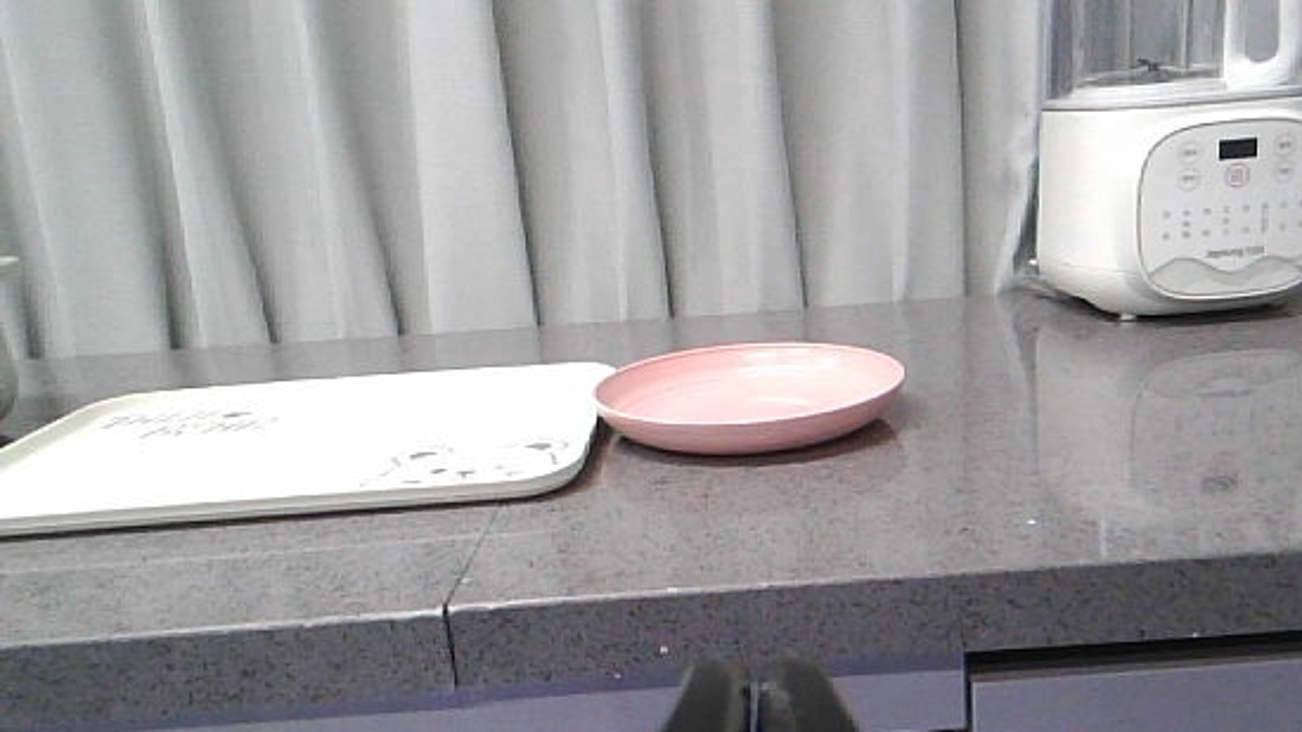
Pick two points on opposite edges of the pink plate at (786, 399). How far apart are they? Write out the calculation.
Real size ≈ 18.9 cm
Edges: (597, 399), (891, 399)
Apparent size = 891 - 597 = 294 px
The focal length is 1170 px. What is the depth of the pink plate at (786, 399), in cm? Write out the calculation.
Depth = focal length * real size / apparent size = 1170 * 18.9 / 294 = 75.2 cm
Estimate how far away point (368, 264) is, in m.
1.091
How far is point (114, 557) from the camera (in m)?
0.591
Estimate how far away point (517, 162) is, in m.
1.076
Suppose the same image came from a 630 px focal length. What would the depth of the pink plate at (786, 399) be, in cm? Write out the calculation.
Depth = focal length * real size / apparent size = 630 * 18.9 / 294 = 40.5 cm
